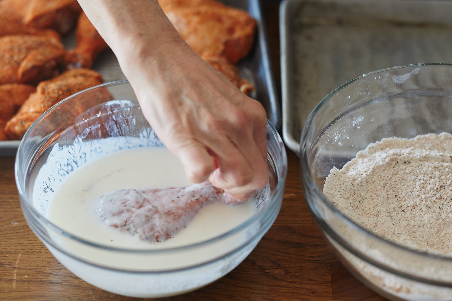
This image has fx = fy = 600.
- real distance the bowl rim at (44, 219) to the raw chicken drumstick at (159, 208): 10.4 centimeters
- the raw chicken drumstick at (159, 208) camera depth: 52.0 centimeters
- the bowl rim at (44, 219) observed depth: 45.1 centimeters
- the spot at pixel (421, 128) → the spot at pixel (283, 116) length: 14.9 centimeters
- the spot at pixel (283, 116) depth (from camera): 68.0 centimeters
